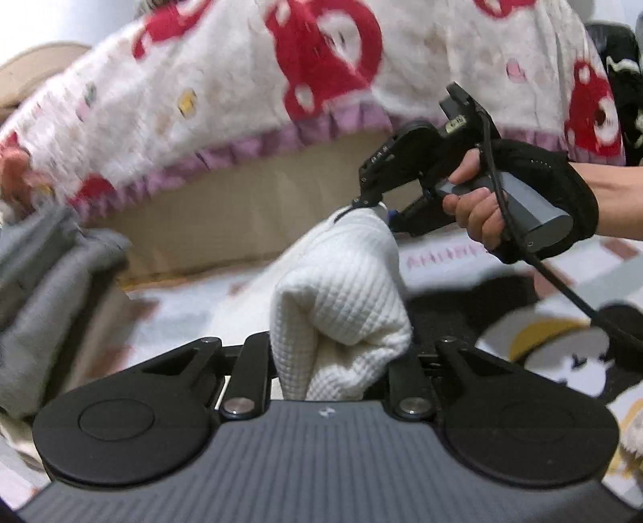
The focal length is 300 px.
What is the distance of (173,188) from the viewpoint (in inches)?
19.83

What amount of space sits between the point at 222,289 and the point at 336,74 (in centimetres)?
39.4

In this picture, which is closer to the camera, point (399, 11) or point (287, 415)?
point (287, 415)

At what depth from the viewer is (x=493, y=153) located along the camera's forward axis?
8.22 inches

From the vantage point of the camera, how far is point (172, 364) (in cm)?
8.1

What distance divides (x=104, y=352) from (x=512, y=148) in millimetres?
573

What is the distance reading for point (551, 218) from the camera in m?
0.161

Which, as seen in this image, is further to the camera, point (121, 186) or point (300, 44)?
point (121, 186)

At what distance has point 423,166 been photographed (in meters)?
0.263

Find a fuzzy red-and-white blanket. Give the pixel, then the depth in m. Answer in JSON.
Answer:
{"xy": [241, 100], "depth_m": 0.438}

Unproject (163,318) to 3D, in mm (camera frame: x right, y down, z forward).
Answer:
(-260, 107, 429)

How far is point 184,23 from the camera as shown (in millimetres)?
395

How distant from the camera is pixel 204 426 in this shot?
53mm

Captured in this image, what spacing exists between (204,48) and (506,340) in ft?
2.022

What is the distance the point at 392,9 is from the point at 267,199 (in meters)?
0.414

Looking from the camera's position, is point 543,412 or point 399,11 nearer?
point 543,412

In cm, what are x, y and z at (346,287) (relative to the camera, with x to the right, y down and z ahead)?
(0.7, 1.0, 8.9)

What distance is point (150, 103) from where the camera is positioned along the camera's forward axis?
429 mm

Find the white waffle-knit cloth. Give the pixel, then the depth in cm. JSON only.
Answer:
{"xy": [341, 305], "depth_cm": 8.8}
